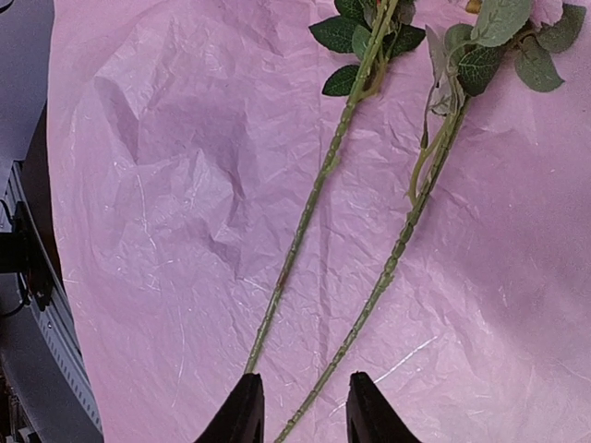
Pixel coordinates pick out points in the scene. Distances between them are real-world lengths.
[INFO] measured distance pixel [70, 291] to pixel [82, 337]: 58 mm.
[INFO] farther target (pixel [70, 291], pixel [474, 308]): Pixel [70, 291].
[INFO] closer to viewer pixel [483, 238] vs pixel [99, 322]: Pixel [483, 238].
[INFO] closer one (pixel [82, 337], pixel [400, 229]): Pixel [400, 229].
[INFO] depth of pixel [361, 264]: 182 mm.
